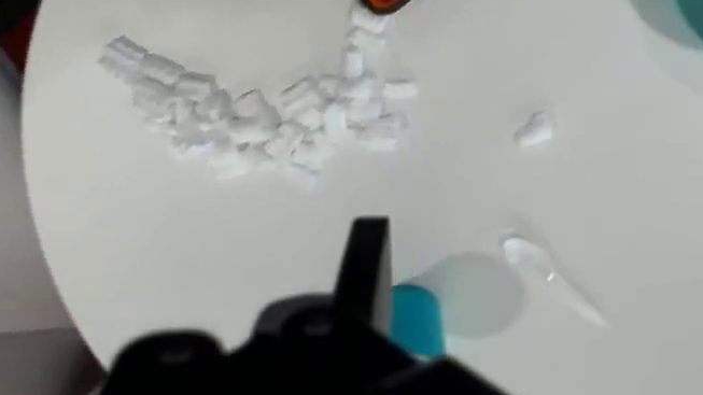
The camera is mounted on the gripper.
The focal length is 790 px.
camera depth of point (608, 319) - 75.2 centimeters
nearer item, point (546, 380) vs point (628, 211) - point (628, 211)
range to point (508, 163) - 68.2 centimeters
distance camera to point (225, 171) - 72.5 centimeters
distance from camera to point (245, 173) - 72.1 centimeters
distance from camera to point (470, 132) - 67.4 centimeters
